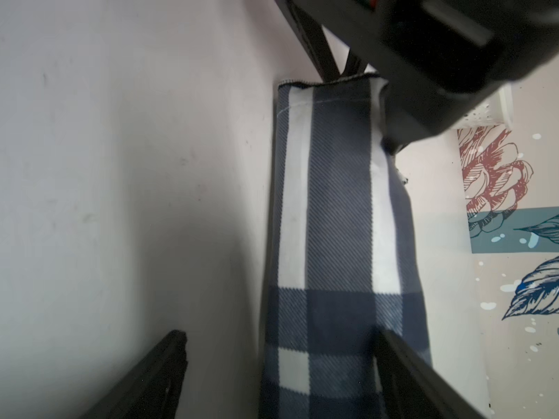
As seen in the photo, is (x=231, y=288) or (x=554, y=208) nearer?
(x=231, y=288)

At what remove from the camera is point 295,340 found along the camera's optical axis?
9.8 centimetres

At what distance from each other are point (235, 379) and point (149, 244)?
0.075 meters

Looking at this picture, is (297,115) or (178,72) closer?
(178,72)

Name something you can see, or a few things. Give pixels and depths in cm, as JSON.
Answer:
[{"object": "plaid roll", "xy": [335, 218], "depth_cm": 10.4}]

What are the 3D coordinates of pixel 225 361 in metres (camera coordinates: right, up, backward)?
(-0.025, -0.067, -0.111)

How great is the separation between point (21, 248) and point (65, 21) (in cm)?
6.9

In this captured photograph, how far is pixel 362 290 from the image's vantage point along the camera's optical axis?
9.5 centimetres

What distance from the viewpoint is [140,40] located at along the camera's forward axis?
9.2 centimetres

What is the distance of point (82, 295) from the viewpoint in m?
0.077

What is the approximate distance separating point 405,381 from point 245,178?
0.327ft

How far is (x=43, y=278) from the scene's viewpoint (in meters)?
0.071

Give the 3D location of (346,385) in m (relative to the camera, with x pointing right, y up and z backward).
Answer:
(0.025, -0.063, -0.090)

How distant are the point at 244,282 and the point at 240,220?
3.0 centimetres

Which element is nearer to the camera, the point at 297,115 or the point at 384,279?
the point at 384,279

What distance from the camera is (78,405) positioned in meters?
0.076

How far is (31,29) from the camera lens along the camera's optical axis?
0.071 meters

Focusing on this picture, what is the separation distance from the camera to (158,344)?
0.086 m
